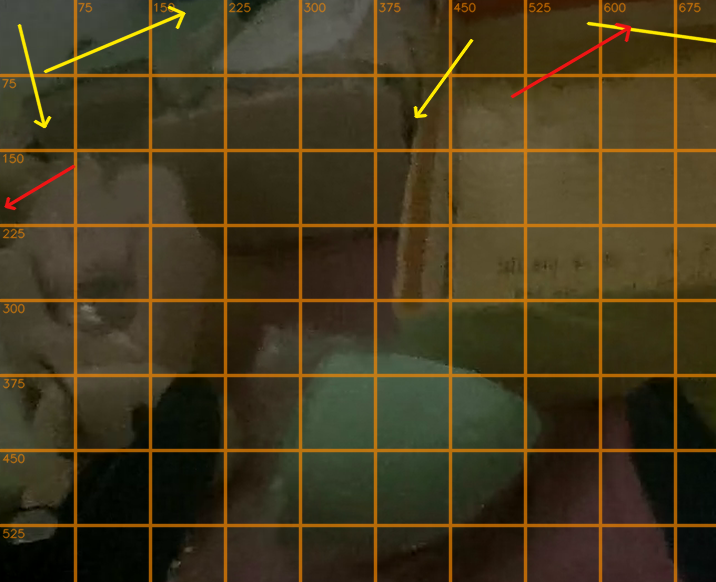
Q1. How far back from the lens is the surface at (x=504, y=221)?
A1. about 21.0 centimetres

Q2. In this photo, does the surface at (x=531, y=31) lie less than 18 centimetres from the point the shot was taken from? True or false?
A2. false

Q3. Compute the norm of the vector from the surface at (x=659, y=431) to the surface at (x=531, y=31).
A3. about 26.5 centimetres

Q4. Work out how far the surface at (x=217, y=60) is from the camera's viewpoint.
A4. about 23.3 centimetres

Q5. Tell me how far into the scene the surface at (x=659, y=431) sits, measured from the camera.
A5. about 9.3 centimetres

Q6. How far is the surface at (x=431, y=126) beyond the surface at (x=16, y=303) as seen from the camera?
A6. about 5.2 centimetres

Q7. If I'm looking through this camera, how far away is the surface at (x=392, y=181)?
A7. about 21.1 centimetres

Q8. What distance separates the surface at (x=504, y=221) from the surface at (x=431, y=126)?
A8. about 4.0 centimetres

